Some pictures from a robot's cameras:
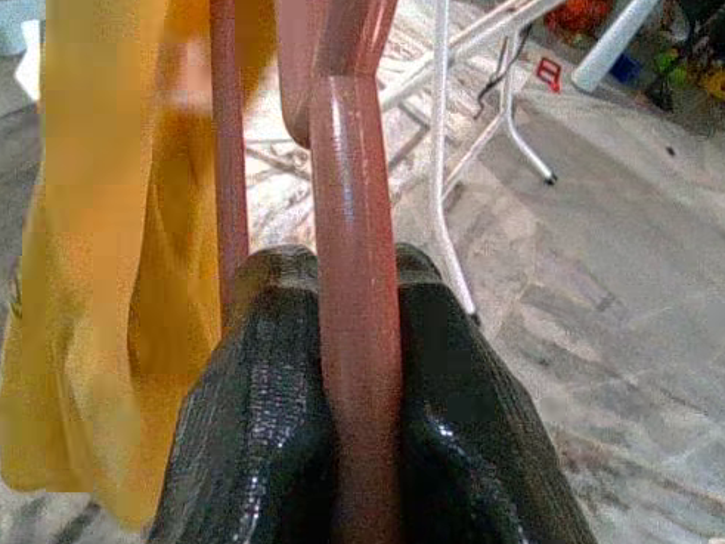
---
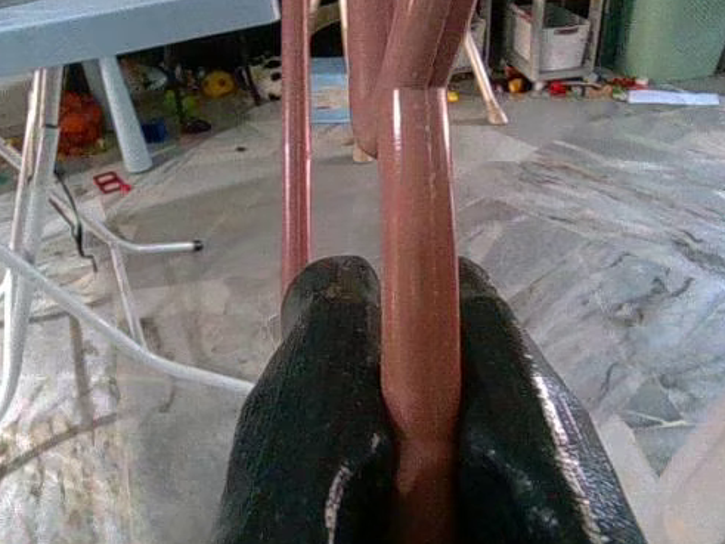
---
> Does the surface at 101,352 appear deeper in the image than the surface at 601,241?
no
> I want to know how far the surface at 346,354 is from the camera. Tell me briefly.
2.5 inches, roughly.
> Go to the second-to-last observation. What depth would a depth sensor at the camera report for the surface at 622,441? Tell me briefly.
Estimated at 43.3 inches.
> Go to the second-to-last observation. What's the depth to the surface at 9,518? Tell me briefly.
Depth: 27.8 inches.
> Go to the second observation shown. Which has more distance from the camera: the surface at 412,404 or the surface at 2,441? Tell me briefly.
The farther one is the surface at 2,441.
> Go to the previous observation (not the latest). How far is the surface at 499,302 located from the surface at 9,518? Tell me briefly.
Somewhere around 34.7 inches.
